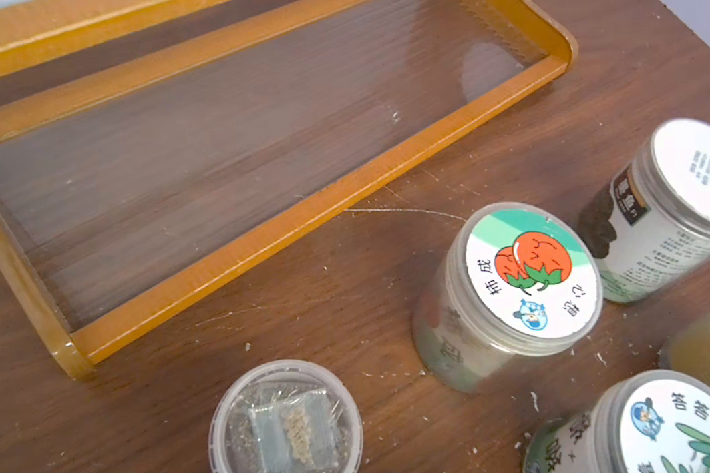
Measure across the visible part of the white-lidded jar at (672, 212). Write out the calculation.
True size ≈ 8.0 cm
Opposite edges: (637, 153), (702, 262)
Size in pixels = √((702 − 637)² + (262 − 153)²) = 127 px
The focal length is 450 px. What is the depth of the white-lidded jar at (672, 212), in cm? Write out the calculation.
Distance = focal length × true size / size in pixels = 450 × 8.0 / 127 = 28.3 cm
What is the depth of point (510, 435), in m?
0.291
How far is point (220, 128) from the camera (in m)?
0.352
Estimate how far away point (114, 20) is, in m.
0.169
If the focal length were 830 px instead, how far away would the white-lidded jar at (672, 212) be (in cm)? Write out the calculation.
Distance = focal length × true size / size in pixels = 830 × 8.0 / 127 = 52.3 cm
